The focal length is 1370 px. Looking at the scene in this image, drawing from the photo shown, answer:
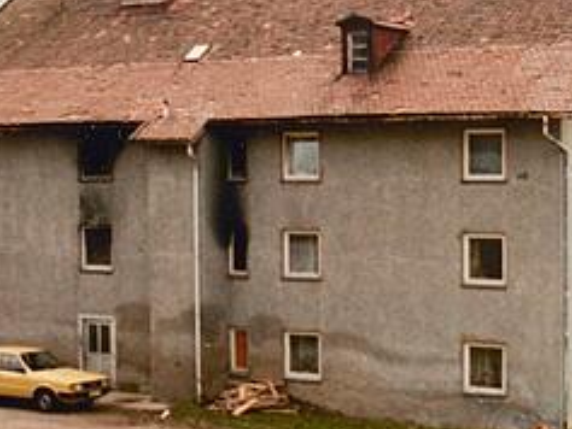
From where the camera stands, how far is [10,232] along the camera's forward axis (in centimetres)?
3260

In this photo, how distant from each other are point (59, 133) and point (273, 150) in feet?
18.2

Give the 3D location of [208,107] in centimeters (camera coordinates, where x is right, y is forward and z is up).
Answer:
(-167, 2971, 234)

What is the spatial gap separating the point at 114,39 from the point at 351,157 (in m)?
8.11

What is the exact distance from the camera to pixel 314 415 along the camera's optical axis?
1120 inches

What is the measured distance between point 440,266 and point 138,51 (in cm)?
976

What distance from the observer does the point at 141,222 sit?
30.6 m

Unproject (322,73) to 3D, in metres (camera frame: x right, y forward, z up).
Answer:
(0.78, 29.27, 3.03)

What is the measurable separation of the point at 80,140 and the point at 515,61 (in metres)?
10.3

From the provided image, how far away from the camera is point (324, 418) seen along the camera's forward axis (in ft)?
92.7

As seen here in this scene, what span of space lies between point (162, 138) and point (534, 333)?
8.69 m

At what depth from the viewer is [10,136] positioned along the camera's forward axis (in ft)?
106

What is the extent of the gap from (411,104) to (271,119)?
3159mm

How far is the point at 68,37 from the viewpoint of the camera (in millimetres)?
34220

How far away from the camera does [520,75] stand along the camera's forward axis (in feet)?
87.5

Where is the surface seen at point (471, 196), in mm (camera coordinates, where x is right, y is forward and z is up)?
(3678, 26985, 362)

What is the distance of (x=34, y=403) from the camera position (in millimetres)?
29492

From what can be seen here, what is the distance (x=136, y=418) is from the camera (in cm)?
2838
